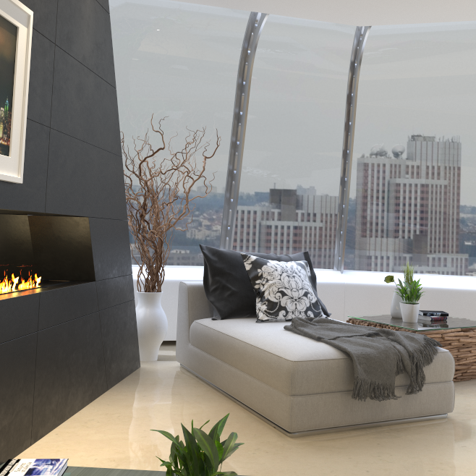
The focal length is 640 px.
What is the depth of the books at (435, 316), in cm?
551.0
